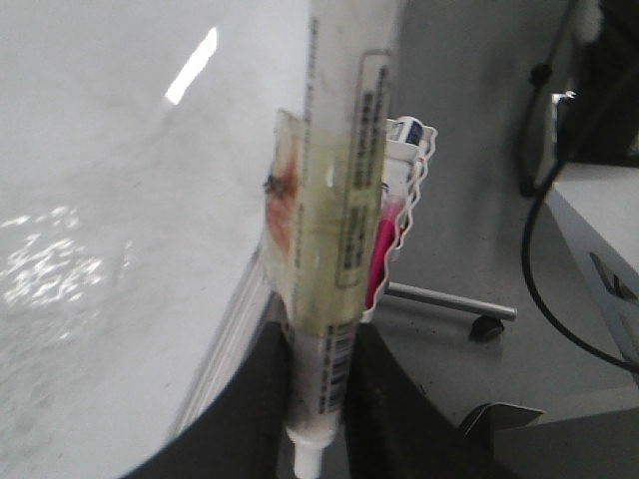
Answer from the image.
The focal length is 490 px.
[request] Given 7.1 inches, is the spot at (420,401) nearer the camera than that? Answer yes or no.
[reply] yes
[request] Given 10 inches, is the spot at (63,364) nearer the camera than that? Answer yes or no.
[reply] yes
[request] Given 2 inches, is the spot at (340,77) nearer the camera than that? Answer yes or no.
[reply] no
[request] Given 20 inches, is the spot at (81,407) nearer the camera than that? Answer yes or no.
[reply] yes
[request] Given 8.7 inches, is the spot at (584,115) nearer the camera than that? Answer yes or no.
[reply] no
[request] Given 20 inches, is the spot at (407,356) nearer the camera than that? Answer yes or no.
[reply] no
